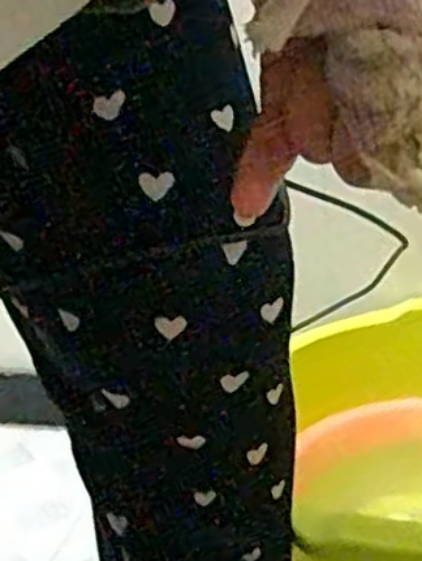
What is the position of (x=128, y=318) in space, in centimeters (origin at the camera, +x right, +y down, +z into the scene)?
(-4.3, 2.1, 45.6)

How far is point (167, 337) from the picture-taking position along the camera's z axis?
1.487ft

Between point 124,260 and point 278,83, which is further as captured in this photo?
point 124,260

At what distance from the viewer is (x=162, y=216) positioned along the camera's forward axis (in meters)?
0.43

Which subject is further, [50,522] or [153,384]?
[50,522]

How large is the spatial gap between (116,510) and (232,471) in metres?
0.08

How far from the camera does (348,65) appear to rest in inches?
9.25

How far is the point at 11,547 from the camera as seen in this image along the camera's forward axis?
40.61 inches

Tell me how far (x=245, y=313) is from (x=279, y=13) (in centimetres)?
24.3

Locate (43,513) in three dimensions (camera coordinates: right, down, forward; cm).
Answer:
(-20.8, 29.1, 106.3)

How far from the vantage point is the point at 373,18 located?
227mm

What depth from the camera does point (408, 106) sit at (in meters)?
0.24

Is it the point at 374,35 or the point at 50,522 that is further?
the point at 50,522

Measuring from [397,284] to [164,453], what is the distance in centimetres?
58.5

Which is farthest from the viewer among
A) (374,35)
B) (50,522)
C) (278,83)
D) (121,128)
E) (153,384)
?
(50,522)

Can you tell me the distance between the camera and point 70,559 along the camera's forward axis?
40.83 inches

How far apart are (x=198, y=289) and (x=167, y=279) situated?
17mm

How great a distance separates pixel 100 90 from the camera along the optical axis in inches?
16.60

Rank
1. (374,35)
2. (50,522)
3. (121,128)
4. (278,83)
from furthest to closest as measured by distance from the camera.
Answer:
(50,522) > (121,128) > (278,83) > (374,35)

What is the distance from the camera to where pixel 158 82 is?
1.411 ft

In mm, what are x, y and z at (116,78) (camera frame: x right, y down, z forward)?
(-43, -94, 422)

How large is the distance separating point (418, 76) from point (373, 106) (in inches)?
0.58

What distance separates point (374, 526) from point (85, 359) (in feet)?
0.84
